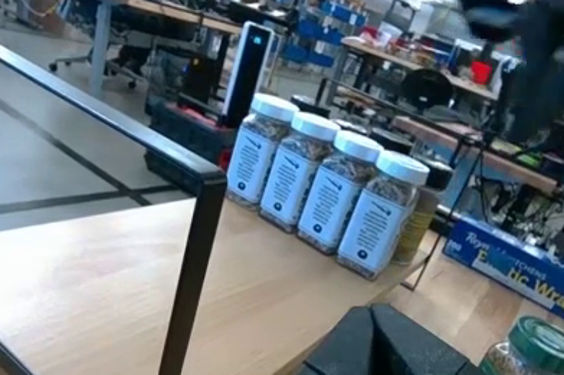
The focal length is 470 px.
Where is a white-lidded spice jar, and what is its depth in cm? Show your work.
Position in the image: (305, 147)
Edge pixels: (271, 221), (319, 117)
Size in pixels = √((319 − 271)² + (221 − 117)²) = 115 px
True size ≈ 10.8 cm
Depth = focal length × true size ÷ size in pixels = 470 × 10.8 ÷ 115 = 44.1 cm
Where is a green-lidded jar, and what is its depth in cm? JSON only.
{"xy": [535, 361], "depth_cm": 27.9}
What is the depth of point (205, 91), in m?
3.425
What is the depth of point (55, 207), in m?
1.927
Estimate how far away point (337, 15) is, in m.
3.656
